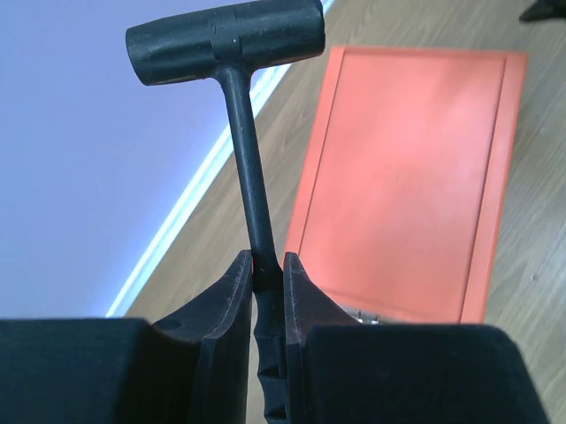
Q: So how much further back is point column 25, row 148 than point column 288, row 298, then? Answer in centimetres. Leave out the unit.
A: 19.9
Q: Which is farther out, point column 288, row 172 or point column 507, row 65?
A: point column 288, row 172
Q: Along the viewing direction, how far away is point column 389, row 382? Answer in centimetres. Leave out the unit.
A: 3.0
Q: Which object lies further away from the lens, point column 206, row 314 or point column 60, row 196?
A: point column 60, row 196
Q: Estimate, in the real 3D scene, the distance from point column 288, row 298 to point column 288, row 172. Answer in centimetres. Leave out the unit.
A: 39.0
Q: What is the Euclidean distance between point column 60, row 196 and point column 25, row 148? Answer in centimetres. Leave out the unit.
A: 6.7
